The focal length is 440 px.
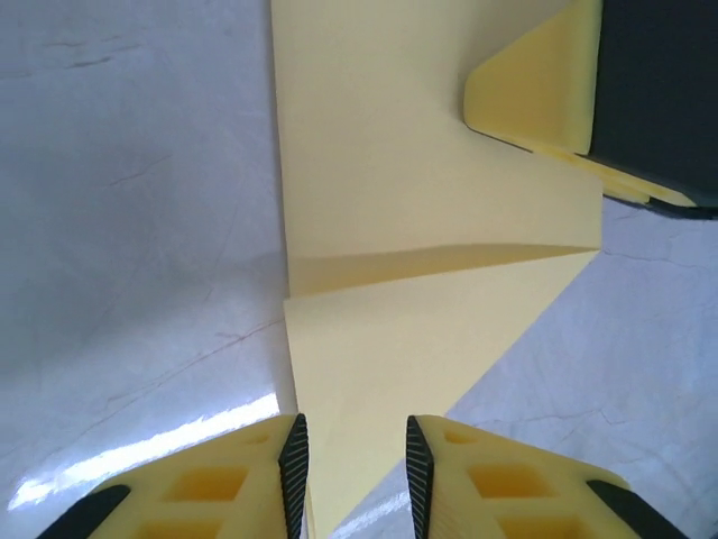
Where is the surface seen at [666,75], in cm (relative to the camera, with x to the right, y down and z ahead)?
(6.7, -4.2, 9.3)

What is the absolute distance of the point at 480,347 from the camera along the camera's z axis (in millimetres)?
179

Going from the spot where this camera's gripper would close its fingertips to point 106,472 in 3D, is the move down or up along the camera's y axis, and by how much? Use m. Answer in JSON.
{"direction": "down", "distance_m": 0.020}

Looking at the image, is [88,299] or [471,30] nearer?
[88,299]

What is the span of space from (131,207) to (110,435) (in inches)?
2.44

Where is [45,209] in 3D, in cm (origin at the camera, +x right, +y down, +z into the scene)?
(-7.3, -1.5, 10.4)

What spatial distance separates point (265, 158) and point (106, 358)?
69 mm

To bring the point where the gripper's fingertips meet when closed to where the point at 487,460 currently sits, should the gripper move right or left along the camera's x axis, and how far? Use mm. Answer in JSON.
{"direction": "right", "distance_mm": 20}

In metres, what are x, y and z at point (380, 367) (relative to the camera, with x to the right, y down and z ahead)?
(0.010, 0.034, 0.157)

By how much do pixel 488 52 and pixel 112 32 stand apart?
0.390 ft

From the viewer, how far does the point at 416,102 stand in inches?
5.68

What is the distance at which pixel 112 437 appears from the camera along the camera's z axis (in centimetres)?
11.9

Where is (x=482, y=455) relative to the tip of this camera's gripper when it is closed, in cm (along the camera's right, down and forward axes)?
(2.0, -0.6, -2.3)

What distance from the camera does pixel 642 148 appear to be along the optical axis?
3.81 inches

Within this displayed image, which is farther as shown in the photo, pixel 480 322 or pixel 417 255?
pixel 480 322

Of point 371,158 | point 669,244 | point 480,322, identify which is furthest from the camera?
point 669,244

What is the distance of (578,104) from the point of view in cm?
9.9

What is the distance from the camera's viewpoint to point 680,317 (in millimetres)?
253

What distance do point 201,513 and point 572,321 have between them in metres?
0.19

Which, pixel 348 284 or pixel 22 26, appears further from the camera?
pixel 348 284

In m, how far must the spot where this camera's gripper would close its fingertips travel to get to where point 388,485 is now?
0.09

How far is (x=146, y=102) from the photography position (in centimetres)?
11.0

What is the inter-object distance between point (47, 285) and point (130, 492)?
0.07 m

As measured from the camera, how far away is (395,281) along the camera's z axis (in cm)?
15.3

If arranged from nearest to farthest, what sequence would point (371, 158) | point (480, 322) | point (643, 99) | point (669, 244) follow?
point (643, 99)
point (371, 158)
point (480, 322)
point (669, 244)

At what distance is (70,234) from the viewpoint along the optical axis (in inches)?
4.21
